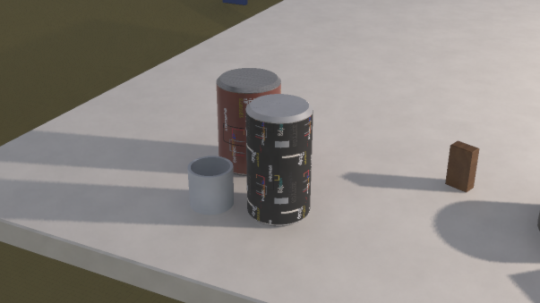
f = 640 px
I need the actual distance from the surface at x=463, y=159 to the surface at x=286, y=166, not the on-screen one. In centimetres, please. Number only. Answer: 21
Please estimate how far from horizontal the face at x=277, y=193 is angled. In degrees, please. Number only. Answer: 90
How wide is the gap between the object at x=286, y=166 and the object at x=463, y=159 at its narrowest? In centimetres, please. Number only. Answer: 17
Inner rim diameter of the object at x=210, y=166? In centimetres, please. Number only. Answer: 4
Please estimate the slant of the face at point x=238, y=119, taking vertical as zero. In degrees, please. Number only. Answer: 0
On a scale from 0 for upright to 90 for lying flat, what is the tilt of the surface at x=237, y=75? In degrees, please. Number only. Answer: 90
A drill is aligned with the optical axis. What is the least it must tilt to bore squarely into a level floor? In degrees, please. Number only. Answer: 63
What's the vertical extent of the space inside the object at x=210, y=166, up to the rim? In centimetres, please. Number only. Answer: 4
